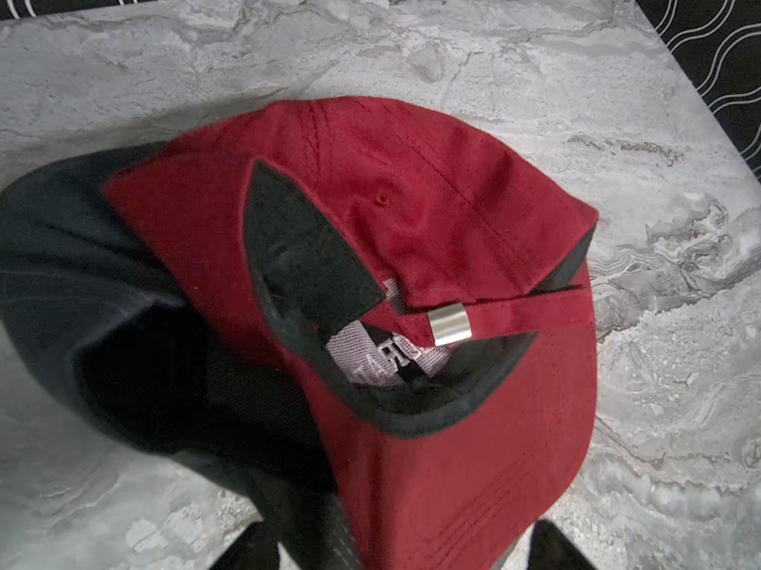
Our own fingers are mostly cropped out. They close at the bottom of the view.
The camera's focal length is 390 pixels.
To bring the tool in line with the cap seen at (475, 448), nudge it right.
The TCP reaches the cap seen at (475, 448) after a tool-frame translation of 33 mm right, 39 mm down and 72 mm forward.
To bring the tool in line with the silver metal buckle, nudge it right.
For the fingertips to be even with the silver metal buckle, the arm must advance 120 mm.
